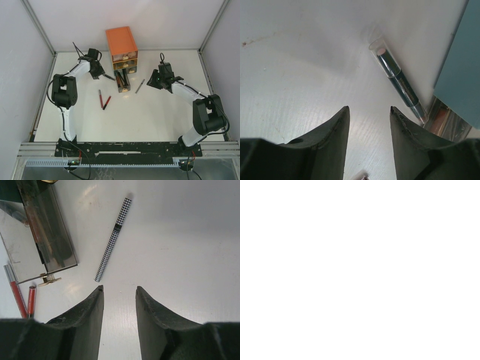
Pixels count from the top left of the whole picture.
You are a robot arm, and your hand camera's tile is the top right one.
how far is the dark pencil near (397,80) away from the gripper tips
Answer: 4.8 centimetres
